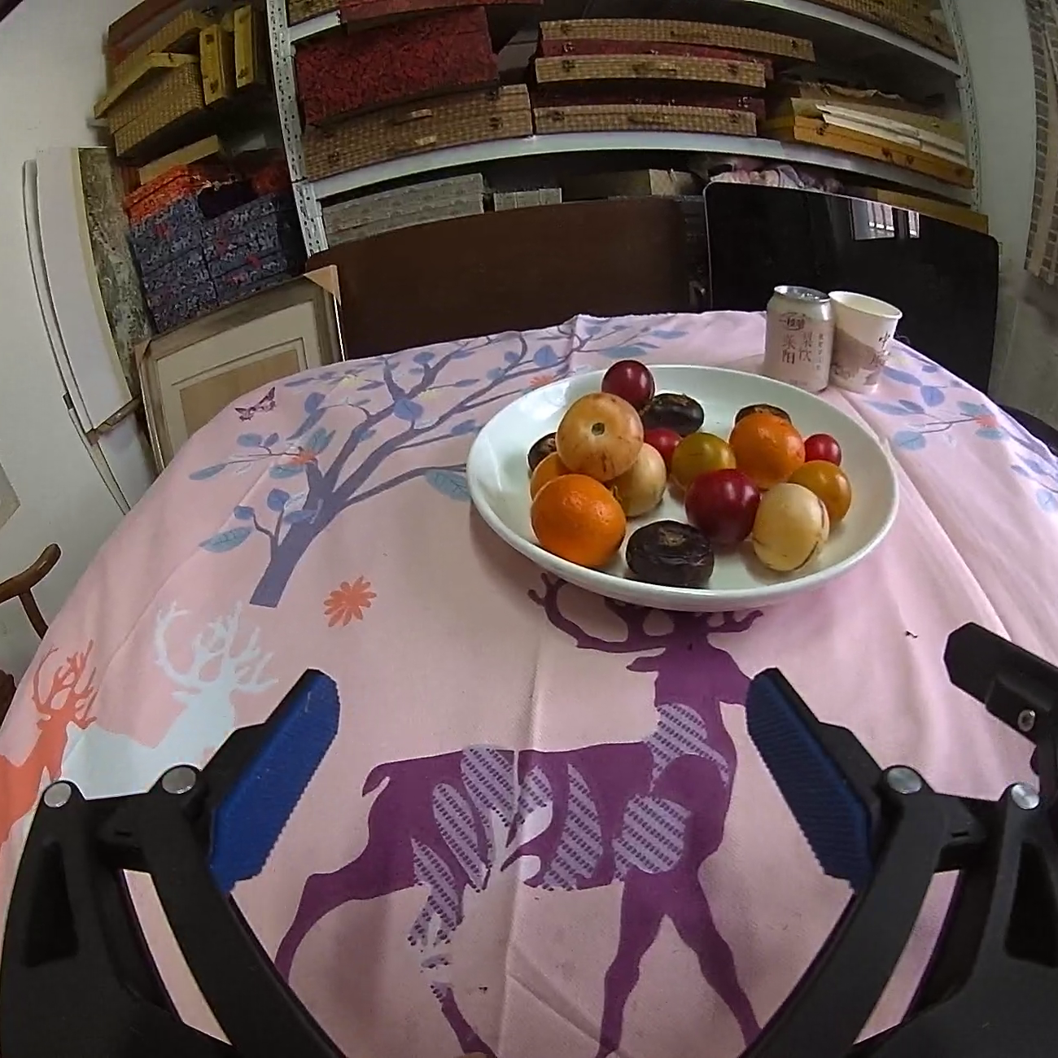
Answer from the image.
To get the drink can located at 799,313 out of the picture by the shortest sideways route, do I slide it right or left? right
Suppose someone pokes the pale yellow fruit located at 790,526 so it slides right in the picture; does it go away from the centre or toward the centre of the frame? away from the centre
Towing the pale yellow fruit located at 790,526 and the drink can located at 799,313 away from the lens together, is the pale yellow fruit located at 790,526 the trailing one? yes
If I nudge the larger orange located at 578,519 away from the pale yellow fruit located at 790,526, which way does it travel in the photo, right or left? left
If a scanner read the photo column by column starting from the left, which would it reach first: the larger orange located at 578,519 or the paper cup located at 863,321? the larger orange
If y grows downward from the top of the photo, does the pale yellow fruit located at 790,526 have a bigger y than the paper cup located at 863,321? yes
